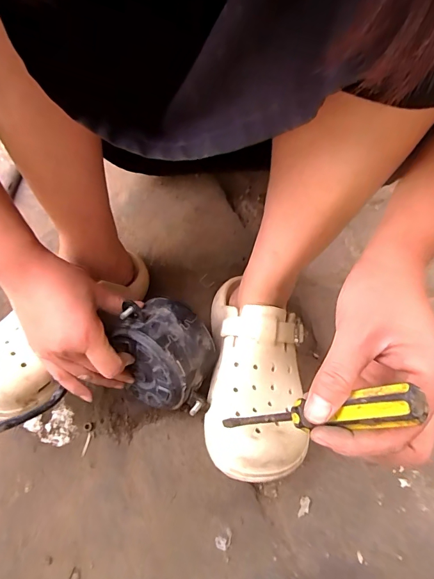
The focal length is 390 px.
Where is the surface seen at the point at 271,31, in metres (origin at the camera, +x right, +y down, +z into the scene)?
(0.029, -0.139, 0.209)

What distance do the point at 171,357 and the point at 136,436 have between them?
14.3cm

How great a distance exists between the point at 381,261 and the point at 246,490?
0.321m

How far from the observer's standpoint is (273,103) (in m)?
0.242

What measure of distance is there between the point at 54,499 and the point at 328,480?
1.016ft

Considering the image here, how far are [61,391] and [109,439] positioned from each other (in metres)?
0.114

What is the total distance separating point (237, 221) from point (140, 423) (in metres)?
0.309

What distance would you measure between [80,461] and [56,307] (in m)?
0.210

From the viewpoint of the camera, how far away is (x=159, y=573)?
408 mm

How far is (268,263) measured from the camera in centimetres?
38.0

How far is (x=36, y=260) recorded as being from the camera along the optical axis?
33.3cm

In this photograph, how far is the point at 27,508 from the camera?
16.74 inches

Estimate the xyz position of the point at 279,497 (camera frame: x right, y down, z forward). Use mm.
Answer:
(71, 236, 441)

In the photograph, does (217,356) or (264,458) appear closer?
(264,458)

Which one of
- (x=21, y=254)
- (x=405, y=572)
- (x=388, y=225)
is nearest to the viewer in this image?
(x=388, y=225)

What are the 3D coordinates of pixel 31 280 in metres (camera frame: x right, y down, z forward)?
(-0.160, -0.008, 0.336)

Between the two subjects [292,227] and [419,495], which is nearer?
[292,227]

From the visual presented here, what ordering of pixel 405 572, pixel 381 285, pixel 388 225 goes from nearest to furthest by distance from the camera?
pixel 381 285 → pixel 388 225 → pixel 405 572

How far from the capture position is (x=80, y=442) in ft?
1.483

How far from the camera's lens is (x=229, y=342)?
41.1cm

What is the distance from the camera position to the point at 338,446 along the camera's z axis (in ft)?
0.720

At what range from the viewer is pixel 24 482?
43.4 cm
